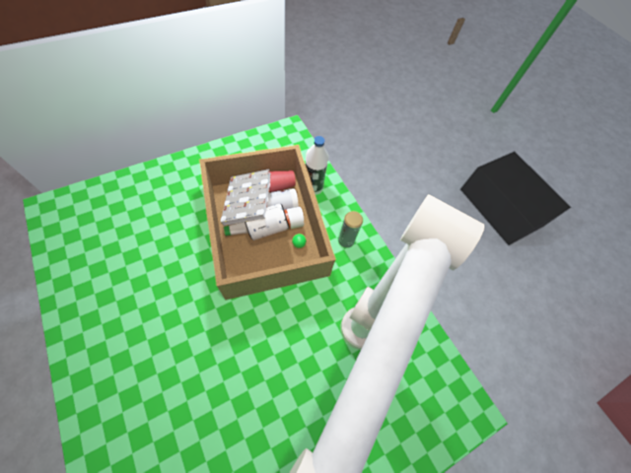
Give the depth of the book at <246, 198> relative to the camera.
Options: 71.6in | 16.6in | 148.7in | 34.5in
34.5in
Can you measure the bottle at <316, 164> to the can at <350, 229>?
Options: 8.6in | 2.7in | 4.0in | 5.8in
8.6in
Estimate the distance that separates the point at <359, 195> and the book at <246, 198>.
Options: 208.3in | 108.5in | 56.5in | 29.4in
56.5in
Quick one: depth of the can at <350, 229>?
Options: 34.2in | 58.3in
34.2in
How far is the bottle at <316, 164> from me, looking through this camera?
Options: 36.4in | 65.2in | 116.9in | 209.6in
36.4in
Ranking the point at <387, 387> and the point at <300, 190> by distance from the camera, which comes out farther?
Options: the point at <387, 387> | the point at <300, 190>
the point at <300, 190>
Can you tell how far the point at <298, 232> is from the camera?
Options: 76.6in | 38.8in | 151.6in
38.8in
